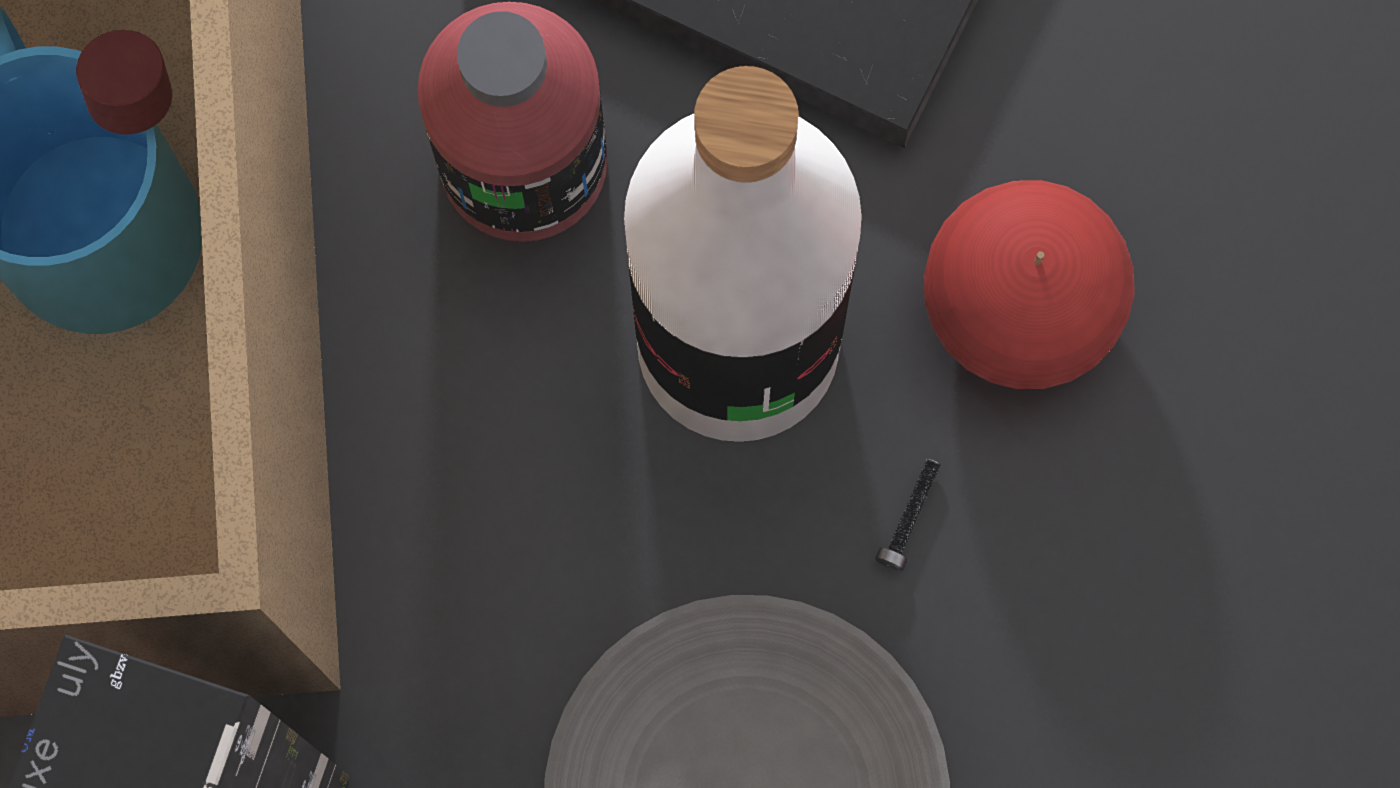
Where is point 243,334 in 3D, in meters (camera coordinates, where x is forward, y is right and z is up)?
(1.018, -0.140, 0.018)

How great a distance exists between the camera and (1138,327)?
4.078ft

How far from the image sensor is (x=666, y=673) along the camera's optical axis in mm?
1205

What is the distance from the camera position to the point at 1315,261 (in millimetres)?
1248

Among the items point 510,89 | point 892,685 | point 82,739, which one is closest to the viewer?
point 82,739

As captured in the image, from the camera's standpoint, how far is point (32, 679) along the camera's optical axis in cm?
111.9

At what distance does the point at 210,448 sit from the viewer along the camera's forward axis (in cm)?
123.2

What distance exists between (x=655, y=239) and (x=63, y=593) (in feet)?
0.698

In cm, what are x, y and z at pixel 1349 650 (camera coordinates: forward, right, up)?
(121.8, 23.9, -9.4)

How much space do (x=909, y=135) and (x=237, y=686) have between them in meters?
0.325

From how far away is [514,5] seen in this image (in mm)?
1168

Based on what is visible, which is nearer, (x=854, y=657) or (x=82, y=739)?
(x=82, y=739)

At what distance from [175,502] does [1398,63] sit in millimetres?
491

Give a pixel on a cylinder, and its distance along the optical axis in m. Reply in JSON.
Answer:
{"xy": [124, 82], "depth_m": 1.122}

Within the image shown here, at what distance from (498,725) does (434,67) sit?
243 millimetres

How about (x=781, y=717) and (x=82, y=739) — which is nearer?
(x=82, y=739)

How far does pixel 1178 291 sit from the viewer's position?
49.04 inches

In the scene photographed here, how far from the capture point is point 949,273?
3.897ft

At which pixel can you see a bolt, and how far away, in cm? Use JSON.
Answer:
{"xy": [908, 519], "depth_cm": 122.0}
